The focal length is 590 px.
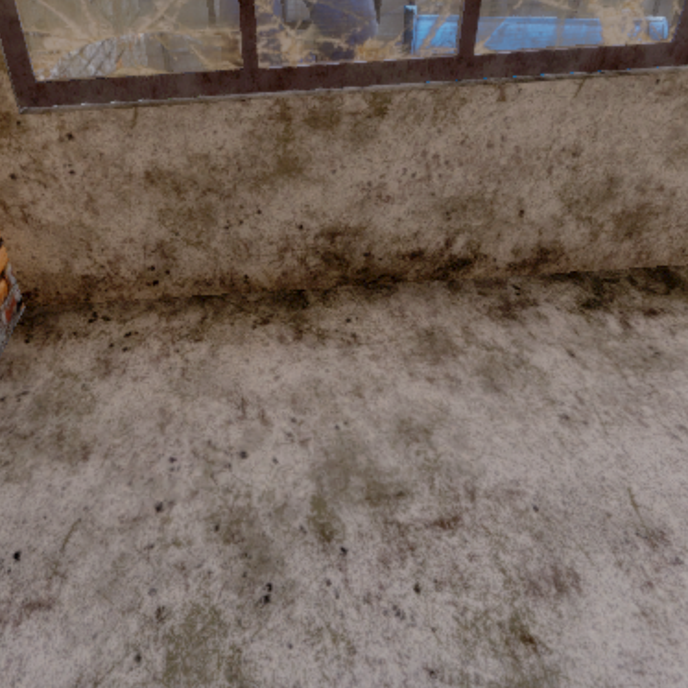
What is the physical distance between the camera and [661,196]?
94.9 inches

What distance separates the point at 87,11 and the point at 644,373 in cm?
354

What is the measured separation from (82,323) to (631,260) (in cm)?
224

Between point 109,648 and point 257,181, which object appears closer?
point 109,648

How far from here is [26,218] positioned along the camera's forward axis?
202 centimetres

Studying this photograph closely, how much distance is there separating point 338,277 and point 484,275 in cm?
60

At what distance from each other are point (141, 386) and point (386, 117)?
126cm

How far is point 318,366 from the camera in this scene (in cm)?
209

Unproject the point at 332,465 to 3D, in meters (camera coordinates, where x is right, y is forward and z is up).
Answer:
(-0.05, 1.78, -0.34)

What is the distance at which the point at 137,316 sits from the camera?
2258 millimetres

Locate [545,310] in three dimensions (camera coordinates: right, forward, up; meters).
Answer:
(0.74, 2.38, 0.14)

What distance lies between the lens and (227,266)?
7.56ft

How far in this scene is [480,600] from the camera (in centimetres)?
153

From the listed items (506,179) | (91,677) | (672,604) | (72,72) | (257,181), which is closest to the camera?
(91,677)

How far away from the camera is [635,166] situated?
2304mm

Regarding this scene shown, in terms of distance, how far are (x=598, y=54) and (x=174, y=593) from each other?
2080 millimetres

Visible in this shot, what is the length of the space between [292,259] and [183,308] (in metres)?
0.48

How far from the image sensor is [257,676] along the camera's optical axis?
53.6 inches

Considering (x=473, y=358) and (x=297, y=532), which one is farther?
(x=473, y=358)

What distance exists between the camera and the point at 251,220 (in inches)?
86.0

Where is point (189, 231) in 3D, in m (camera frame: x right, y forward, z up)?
(-0.60, 2.17, 0.44)

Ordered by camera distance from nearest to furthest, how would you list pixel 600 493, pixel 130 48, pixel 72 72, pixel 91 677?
pixel 91 677 → pixel 600 493 → pixel 72 72 → pixel 130 48

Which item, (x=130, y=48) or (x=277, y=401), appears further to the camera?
(x=130, y=48)
